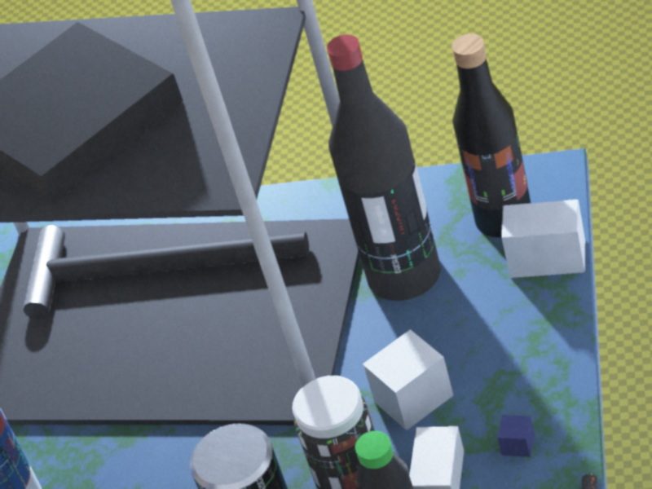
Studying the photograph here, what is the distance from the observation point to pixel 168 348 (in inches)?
76.36

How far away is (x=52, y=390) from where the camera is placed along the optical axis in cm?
193.3

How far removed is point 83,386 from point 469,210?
432 mm

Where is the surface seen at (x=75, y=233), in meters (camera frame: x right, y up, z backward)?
(-0.269, 0.012, -2.088)

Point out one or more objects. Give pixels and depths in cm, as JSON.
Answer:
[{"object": "jar", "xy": [331, 429], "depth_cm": 165.9}, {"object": "hammer", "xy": [138, 262], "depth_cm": 200.4}]

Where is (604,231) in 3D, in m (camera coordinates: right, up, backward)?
(0.400, 0.019, -2.793)

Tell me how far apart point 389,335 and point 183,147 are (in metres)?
0.319

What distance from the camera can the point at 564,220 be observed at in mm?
1877

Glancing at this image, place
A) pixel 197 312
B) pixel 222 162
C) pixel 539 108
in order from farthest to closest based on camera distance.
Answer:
pixel 539 108 → pixel 197 312 → pixel 222 162

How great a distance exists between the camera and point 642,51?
3.045 metres

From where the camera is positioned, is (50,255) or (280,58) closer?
(280,58)

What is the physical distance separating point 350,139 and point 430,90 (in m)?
1.309

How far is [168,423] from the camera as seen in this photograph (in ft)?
6.159

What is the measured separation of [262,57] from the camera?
1774 mm

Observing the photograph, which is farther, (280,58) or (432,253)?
(432,253)

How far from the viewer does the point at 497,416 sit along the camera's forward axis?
5.906ft

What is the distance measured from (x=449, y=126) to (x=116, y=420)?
124.8 cm

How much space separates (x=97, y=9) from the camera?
3428 mm
